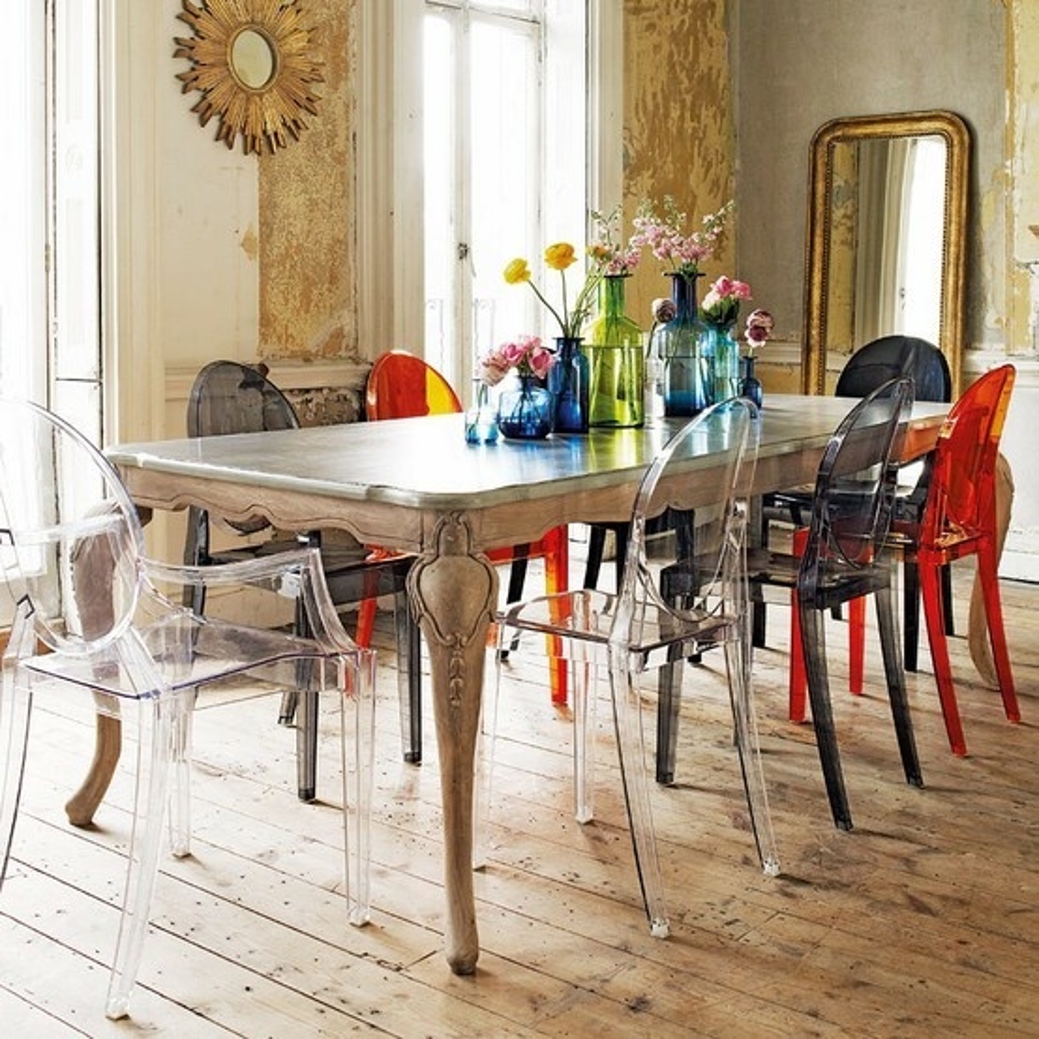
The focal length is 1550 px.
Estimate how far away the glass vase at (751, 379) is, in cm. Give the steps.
Opposite edges: (753, 355), (756, 407)
Real span ≈ 14.0 cm
Apparent span = √((756 − 753)² + (407 − 355)²) = 52 px
Distance from the camera = focal length × real span / apparent span = 1550 × 14.0 / 52 = 417.3 cm
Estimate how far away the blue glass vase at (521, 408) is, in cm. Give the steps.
Opposite edges: (524, 375), (524, 440)
Real span ≈ 14.2 cm
Apparent span = 440 − 375 = 65 px
Distance from the camera = focal length × real span / apparent span = 1550 × 14.2 / 65 = 338.6 cm
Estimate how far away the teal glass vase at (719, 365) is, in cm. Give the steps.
Opposite edges: (716, 325), (719, 402)
Real span ≈ 19.9 cm
Apparent span = √((719 − 716)² + (402 − 325)²) = 77 px
Distance from the camera = focal length × real span / apparent span = 1550 × 19.9 / 77 = 400.6 cm
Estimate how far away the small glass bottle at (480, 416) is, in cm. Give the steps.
Opposite edges: (481, 379), (481, 445)
Real span ≈ 14.1 cm
Apparent span = 445 − 379 = 66 px
Distance from the camera = focal length × real span / apparent span = 1550 × 14.1 / 66 = 331.1 cm
